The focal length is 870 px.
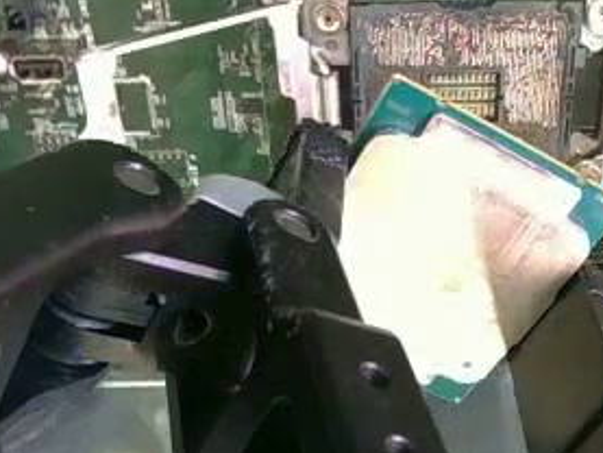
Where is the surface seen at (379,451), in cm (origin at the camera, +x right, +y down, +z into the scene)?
(0.7, 2.0, 7.4)

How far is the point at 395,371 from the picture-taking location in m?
0.087

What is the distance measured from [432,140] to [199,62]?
118 millimetres

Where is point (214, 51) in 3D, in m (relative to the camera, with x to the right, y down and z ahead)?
(-0.022, -0.046, 0.234)

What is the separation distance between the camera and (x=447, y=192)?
0.443 feet

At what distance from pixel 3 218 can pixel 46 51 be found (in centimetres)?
15.3

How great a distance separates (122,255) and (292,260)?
0.063 feet

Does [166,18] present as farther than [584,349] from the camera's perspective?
Yes

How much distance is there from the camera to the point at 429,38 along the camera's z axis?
0.224m

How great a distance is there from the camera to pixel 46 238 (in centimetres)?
8.9

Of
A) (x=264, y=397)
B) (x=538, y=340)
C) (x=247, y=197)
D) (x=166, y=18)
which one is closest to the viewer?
(x=264, y=397)

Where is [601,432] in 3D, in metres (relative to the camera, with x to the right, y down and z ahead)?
(0.043, 0.029, 0.118)

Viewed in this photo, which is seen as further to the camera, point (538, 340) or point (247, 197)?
point (538, 340)

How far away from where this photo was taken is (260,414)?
9.1 cm

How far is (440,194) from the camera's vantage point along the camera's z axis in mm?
135

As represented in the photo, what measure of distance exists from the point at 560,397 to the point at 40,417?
7.37 inches

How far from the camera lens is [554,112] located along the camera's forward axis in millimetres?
230

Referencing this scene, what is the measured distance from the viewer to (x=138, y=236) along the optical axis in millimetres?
99

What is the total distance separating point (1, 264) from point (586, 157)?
18.7 centimetres

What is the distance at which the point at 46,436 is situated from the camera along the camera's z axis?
10.43 inches

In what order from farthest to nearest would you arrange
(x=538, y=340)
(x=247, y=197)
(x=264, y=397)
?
(x=538, y=340), (x=247, y=197), (x=264, y=397)

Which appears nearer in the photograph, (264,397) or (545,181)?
(264,397)

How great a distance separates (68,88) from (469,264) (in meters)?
0.143
